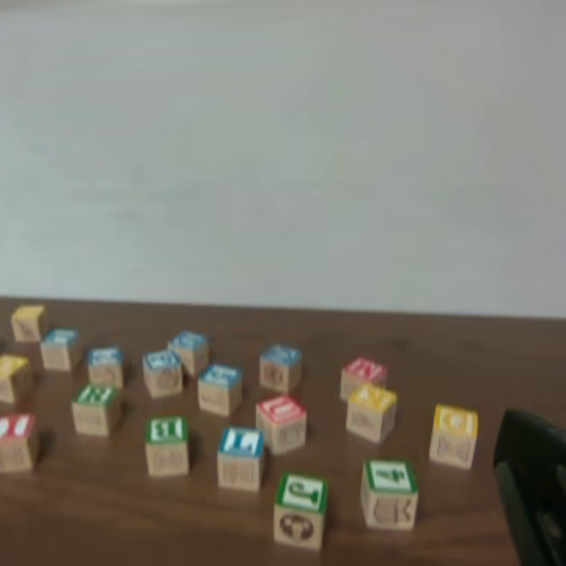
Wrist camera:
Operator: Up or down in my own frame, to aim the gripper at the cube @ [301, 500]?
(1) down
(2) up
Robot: 1
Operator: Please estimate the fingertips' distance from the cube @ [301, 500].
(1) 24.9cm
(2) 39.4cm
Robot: 1
